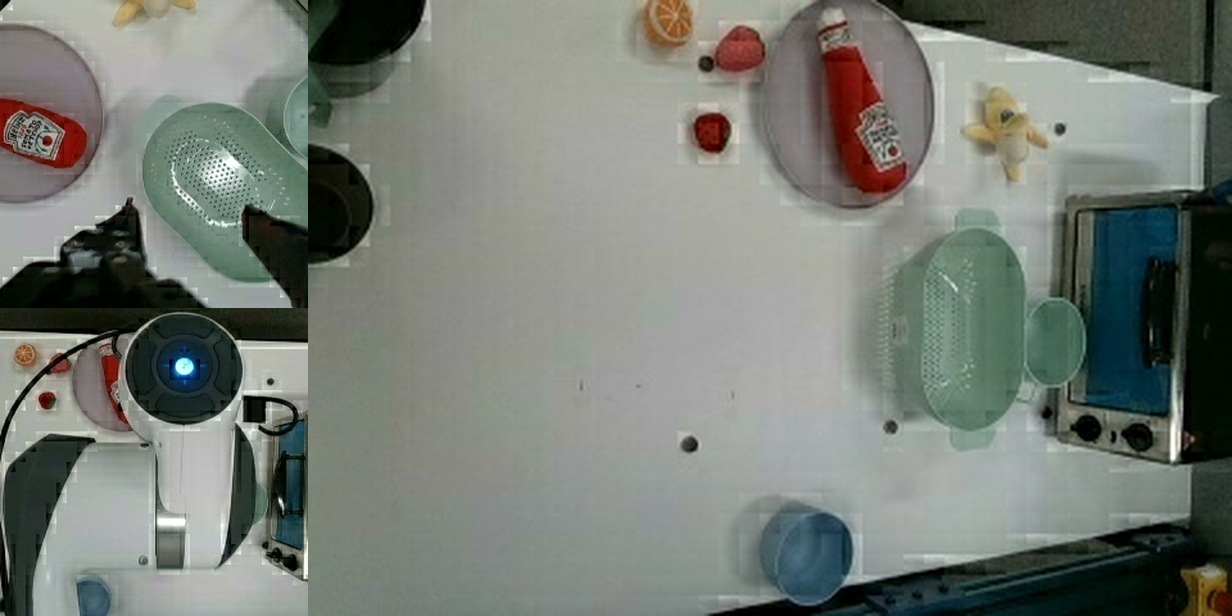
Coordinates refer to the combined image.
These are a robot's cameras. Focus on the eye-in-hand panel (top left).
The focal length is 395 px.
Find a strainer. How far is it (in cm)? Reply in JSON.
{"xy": [230, 185], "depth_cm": 56.5}
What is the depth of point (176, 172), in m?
0.564
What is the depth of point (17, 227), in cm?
58.7
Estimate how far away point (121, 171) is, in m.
0.592
